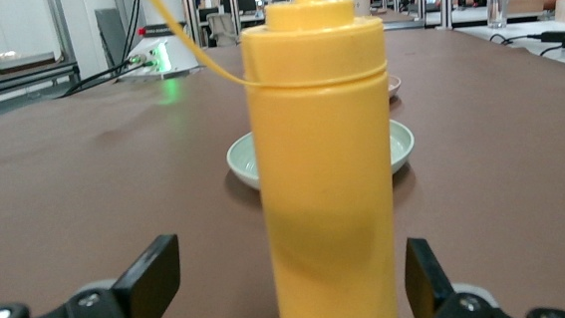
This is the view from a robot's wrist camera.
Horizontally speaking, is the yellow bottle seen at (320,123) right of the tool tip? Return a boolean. True
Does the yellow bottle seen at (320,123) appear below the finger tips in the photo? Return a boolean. False
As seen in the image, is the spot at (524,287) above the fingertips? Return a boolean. False
